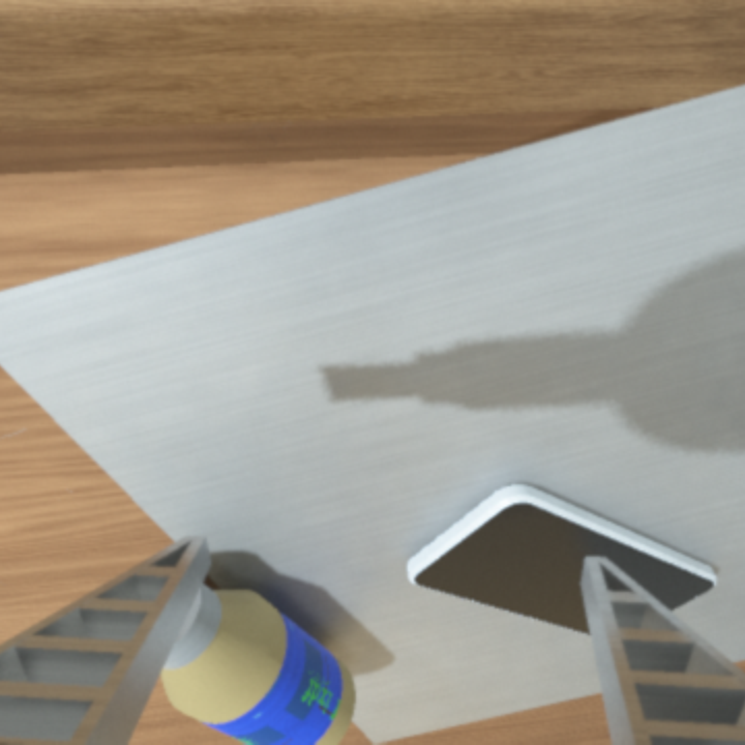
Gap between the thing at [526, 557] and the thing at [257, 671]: 5.2 cm
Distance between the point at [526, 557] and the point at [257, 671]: 11.4 cm
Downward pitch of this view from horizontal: 47 deg
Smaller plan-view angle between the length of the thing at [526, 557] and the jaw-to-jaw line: 39 deg
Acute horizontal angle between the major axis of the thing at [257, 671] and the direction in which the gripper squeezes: 70 deg
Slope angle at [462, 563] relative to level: 0 deg
